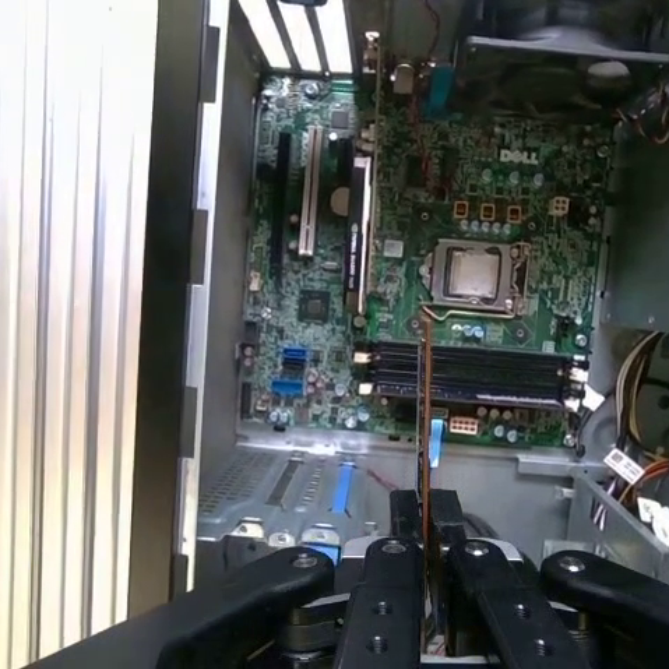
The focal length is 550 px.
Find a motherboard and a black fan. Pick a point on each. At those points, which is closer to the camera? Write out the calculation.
Motherboard: at (397, 219), depth ~ 38.4 cm
Black fan: at (546, 59), depth ~ 24.8 cm
Compare the depths: 24.8 < 38.4
Answer: black fan
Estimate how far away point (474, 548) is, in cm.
12.1
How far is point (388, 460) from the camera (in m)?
0.413
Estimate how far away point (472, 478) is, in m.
0.417
